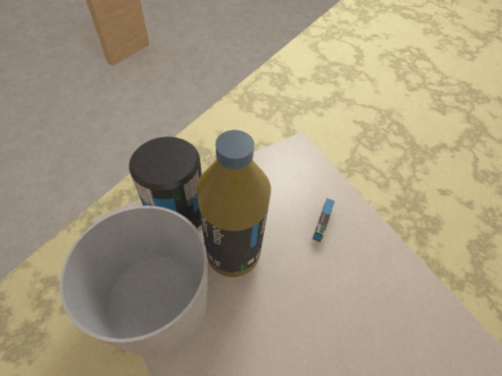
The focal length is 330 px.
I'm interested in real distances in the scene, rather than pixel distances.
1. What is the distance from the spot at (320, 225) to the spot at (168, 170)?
199mm
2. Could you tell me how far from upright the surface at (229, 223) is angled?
1°
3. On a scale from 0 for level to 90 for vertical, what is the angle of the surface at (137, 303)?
0°
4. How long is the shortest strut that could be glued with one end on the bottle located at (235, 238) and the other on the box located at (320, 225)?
68mm
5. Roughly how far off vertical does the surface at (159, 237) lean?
4°
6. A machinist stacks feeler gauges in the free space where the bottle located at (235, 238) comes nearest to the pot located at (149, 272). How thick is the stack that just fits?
9mm
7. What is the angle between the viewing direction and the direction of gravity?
36°
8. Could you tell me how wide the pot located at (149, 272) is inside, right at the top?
118mm
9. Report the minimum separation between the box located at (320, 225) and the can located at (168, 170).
141mm
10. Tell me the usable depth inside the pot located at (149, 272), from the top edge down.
100mm
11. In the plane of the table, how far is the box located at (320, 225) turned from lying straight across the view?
67°
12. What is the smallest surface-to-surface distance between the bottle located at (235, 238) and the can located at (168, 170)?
20mm
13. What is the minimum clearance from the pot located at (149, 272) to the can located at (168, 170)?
17mm
